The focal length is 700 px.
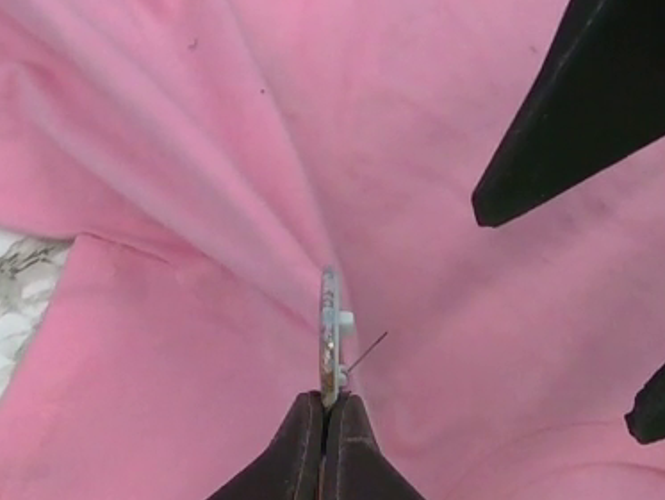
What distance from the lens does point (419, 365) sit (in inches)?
11.58

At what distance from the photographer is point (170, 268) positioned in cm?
29.3

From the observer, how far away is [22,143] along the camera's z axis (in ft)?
0.991

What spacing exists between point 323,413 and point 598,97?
114mm

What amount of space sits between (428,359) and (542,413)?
0.181ft

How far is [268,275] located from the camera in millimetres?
277

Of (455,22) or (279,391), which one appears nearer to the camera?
(279,391)

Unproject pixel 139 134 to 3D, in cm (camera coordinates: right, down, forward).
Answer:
(-7.9, -4.7, 29.7)

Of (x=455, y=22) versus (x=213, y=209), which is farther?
(x=455, y=22)

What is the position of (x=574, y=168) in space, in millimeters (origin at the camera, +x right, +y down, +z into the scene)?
(68, -23, 196)

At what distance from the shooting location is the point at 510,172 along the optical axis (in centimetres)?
19.0

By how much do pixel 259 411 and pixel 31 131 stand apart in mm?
152

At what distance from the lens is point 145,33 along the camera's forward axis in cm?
32.3

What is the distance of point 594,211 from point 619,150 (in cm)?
14.3

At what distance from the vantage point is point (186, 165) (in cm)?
28.9

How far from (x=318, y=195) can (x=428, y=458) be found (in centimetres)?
12.3

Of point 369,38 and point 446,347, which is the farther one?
point 369,38

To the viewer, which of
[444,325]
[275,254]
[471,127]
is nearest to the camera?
[275,254]

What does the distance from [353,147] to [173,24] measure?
0.098m

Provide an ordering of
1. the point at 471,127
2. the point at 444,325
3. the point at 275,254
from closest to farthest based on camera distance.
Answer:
the point at 275,254, the point at 444,325, the point at 471,127

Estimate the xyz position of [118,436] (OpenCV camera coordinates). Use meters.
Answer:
(-0.083, 0.072, 0.267)

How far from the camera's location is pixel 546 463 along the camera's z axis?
0.940ft

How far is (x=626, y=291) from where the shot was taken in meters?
0.320
